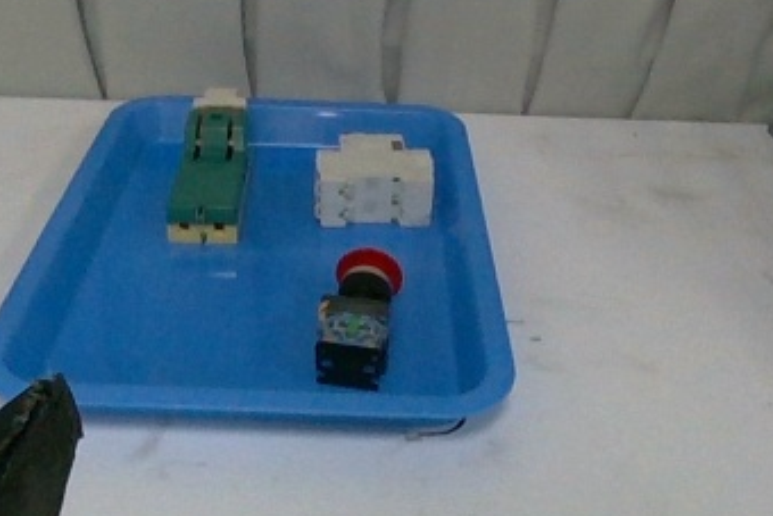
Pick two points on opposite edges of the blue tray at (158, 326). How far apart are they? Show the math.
Actual size ≈ 26.1 cm
Edges: (36, 249), (494, 271)
Size in pixels = √((494 - 36)² + (271 - 249)²) = 459 px
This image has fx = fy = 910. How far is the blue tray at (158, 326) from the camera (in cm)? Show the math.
Distance = focal length · actual size / size in pixels = 910 · 26.1 / 459 = 51.7 cm
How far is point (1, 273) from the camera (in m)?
0.55
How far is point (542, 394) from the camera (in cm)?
47.6
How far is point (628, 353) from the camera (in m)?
0.51
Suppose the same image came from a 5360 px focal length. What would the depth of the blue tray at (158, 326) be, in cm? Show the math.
Distance = focal length · actual size / size in pixels = 5360 · 26.1 / 459 = 304.8 cm
